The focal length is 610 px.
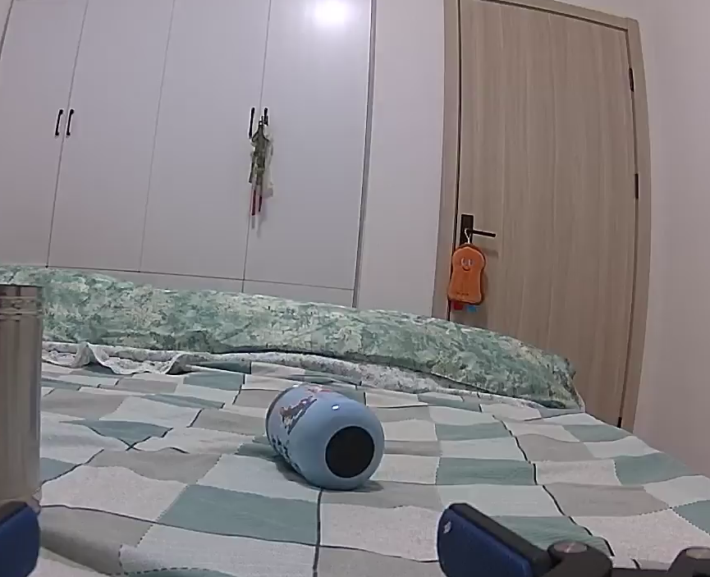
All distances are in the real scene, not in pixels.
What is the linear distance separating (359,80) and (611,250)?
119.4cm

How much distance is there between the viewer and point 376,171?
2.32 meters

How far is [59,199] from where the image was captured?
2.30 m

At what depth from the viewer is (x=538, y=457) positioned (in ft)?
2.08

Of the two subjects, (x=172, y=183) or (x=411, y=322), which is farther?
(x=172, y=183)

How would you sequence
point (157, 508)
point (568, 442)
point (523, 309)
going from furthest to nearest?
point (523, 309), point (568, 442), point (157, 508)

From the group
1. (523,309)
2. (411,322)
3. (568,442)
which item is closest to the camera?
(568,442)

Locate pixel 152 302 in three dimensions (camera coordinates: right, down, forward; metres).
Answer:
(-0.424, 0.026, 1.236)

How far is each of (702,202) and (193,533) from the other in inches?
86.76

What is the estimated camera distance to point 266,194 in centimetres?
230.5

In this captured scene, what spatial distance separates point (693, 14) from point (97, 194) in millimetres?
2508

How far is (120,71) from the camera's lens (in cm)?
233.1

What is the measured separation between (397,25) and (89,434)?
224.3 cm

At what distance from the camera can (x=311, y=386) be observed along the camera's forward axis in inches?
21.89

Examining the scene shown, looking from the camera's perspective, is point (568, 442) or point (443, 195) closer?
point (568, 442)

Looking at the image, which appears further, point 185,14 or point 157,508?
point 185,14

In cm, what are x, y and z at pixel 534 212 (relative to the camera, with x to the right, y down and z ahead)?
(70.8, -30.6, 231.8)

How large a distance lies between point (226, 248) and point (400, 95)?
0.91 metres

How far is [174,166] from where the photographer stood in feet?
7.58

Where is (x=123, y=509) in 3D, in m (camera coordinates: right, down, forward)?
(-0.147, 0.142, 0.355)

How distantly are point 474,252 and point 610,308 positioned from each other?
0.61m

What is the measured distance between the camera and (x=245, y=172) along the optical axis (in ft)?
7.58

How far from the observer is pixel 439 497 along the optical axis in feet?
1.56
